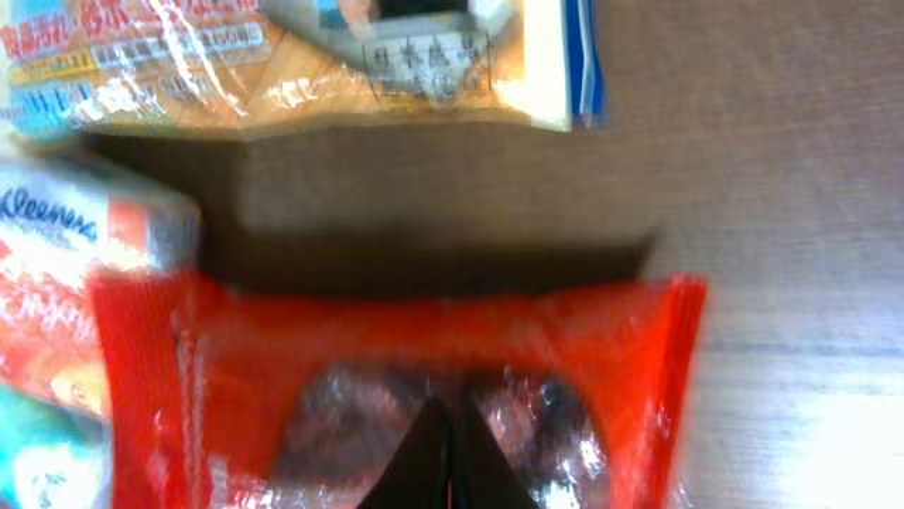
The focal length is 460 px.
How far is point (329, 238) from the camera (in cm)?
13.7
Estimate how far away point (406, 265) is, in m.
0.133
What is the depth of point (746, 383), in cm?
11.6
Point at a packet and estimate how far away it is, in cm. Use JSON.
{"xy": [495, 402], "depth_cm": 10.6}
